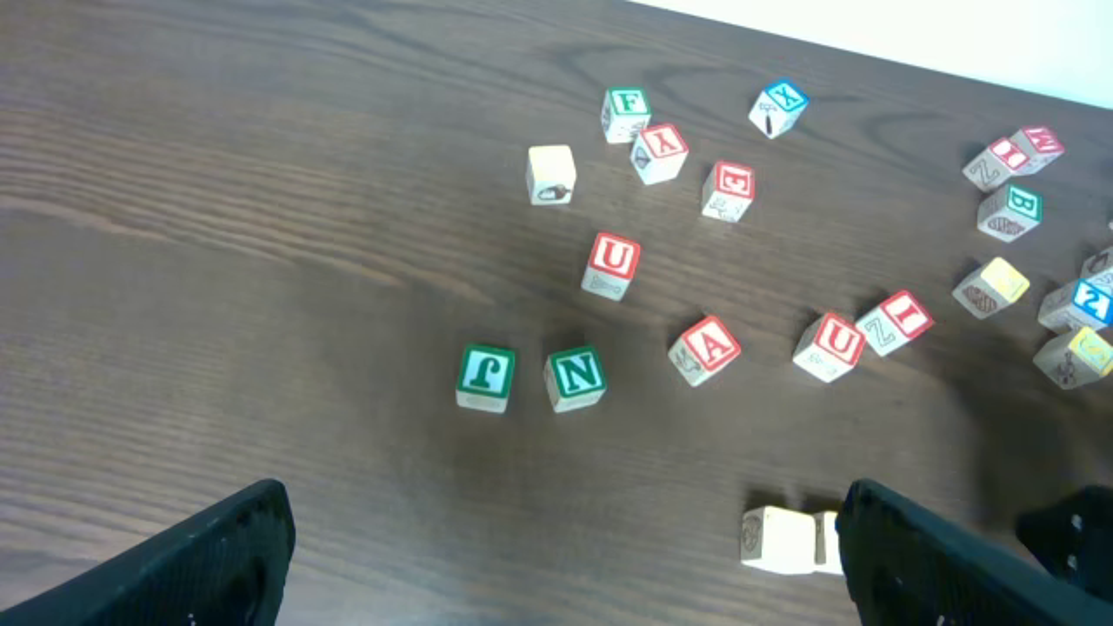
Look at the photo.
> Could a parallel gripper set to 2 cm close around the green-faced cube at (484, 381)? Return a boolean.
False
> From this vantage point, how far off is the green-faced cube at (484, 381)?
Roughly 33 cm.
